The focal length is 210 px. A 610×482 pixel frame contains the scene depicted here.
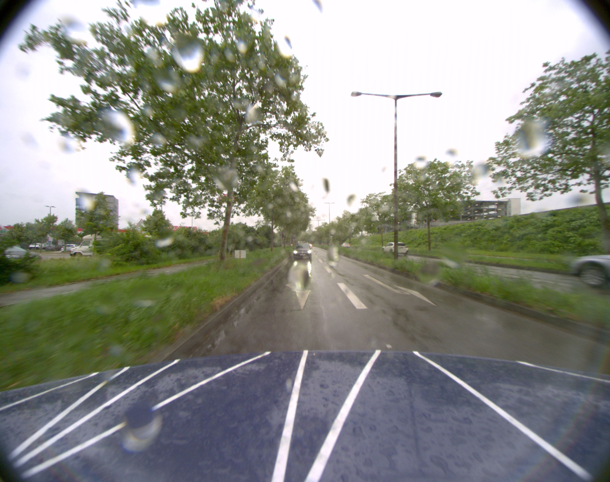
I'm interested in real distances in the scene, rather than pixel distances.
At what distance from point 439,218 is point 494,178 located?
11258 mm

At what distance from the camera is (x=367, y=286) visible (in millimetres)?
7905

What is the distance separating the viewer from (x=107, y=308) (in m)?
3.74

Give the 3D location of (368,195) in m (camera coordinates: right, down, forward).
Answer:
(11.72, -8.97, 40.38)

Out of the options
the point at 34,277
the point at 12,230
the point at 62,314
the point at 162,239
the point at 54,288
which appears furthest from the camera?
the point at 12,230

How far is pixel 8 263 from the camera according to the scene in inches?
297

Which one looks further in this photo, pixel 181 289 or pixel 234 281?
pixel 234 281

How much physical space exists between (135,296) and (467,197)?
2832 cm

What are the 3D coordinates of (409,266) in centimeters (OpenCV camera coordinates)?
(446, 101, 926)

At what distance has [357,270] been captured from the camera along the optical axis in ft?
40.3

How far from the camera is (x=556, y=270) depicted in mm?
10638

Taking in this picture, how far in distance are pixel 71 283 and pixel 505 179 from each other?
25058mm

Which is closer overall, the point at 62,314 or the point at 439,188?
the point at 62,314

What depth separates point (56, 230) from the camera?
100 feet

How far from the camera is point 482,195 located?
22.0 metres

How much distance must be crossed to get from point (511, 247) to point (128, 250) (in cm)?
3899

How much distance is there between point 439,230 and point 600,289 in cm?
4668

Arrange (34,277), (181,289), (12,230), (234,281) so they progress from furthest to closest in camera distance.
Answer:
(12,230), (34,277), (234,281), (181,289)

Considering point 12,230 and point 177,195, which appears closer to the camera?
point 177,195

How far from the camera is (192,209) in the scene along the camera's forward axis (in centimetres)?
1245

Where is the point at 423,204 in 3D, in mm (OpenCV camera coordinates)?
(14019, -4651, 25651)

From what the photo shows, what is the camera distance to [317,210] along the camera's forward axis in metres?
40.3

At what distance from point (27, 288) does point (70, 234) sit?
42349 millimetres
